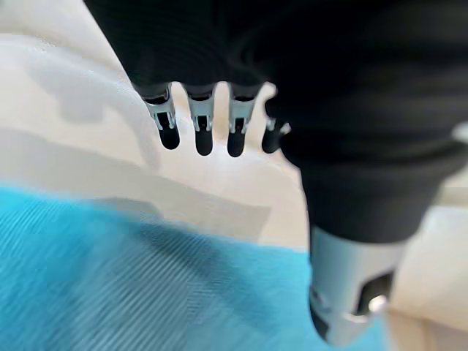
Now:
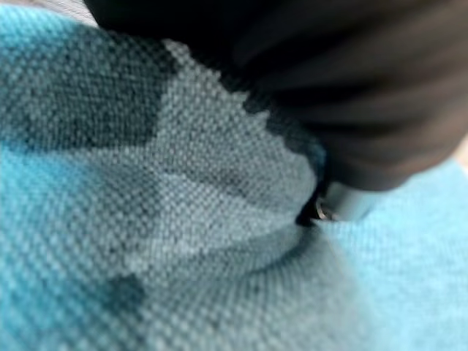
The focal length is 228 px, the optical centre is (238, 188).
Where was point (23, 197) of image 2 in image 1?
out of view
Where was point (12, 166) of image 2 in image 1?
out of view
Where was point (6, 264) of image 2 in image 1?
out of view
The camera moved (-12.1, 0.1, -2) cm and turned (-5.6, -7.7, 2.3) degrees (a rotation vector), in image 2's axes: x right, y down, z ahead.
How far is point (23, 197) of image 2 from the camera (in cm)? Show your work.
Match in image 1: out of view, so can't triangulate
Depth ≈ 6.6 cm
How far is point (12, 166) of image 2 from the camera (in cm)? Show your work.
Match in image 1: out of view, so can't triangulate
Depth ≈ 7.3 cm
